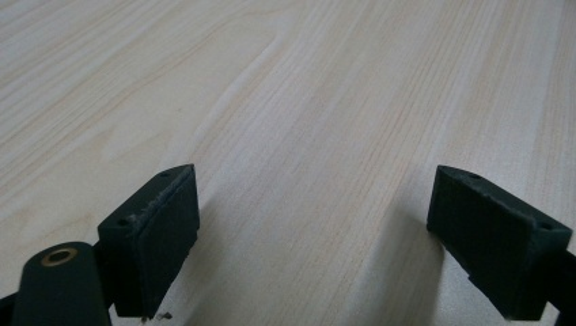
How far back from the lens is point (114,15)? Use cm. 15.5
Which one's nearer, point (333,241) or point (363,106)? point (333,241)
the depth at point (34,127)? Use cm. 12.1
